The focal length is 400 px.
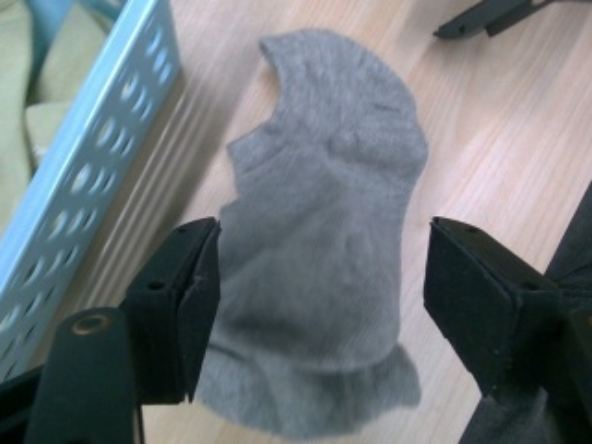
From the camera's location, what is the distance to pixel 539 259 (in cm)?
20.1

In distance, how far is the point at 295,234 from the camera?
0.563 ft

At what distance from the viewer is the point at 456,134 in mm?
190

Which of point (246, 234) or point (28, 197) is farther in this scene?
point (246, 234)

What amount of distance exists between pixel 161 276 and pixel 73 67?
4.40 inches

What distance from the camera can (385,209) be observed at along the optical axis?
0.596ft

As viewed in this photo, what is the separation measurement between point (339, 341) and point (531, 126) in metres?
0.139

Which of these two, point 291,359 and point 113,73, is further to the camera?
point 291,359

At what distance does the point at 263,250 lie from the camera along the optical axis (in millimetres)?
171

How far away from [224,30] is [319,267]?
10.8 cm

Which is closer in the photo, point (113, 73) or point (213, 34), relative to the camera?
point (113, 73)

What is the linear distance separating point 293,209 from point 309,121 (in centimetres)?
3.9

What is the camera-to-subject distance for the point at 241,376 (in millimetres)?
171

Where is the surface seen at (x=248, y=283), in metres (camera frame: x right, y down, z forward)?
(-0.020, 0.026, 0.170)

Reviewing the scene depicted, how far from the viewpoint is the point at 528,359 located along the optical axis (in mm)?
71

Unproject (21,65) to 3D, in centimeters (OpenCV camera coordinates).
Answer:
(-9.8, -5.6, 13.7)

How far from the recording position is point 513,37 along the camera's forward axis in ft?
0.637

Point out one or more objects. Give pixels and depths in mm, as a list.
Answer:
- crumpled grey knit sock [326,230]: 172 mm
